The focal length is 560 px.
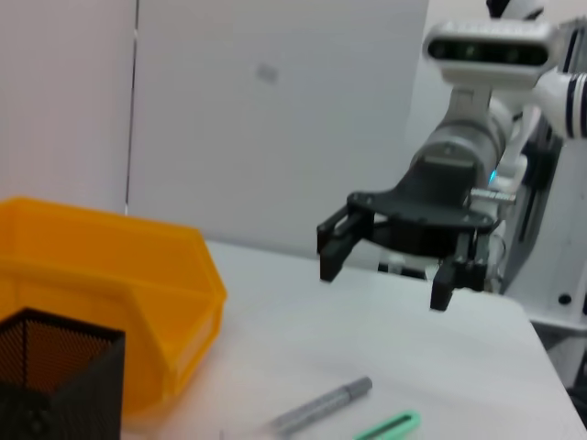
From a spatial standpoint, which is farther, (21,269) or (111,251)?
(111,251)

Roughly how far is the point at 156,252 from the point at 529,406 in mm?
371

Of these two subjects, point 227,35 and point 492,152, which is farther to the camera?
point 227,35

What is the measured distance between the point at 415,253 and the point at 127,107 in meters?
0.61

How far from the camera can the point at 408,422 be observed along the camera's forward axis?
0.46 meters

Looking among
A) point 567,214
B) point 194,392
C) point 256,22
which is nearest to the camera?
point 194,392

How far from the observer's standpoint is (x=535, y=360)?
1.996 feet

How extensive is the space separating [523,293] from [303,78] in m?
1.55

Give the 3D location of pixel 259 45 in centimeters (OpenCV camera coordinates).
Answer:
(-3.9, -25.0, 79.2)

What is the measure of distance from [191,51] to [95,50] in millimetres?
143

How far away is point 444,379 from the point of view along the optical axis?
54.5 centimetres

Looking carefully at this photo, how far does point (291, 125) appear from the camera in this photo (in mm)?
811

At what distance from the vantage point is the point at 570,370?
79.33 inches

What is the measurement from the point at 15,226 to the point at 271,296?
0.966 feet

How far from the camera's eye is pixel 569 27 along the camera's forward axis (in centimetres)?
190.6

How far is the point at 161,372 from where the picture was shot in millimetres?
396

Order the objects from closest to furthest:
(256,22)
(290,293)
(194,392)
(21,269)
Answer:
(21,269), (194,392), (290,293), (256,22)

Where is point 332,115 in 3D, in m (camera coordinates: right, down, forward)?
(0.065, -0.153, 0.799)

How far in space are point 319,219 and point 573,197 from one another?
1418mm

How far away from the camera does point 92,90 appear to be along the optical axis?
28.52 inches

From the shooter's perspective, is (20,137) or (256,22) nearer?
(20,137)

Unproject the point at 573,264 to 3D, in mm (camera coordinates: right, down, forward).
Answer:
(1000, 148, 1970)

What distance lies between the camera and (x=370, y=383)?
0.50 meters
